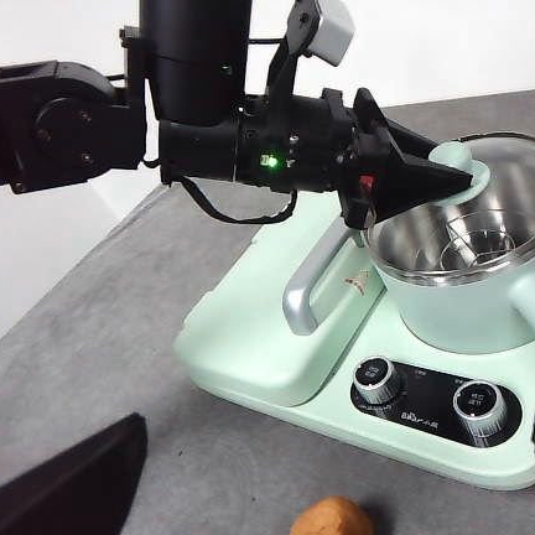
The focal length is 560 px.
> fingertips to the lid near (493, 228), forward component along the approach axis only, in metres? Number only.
0.330
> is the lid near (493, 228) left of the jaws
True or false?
False
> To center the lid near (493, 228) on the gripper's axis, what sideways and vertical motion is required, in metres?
right: 0.123; down: 0.039
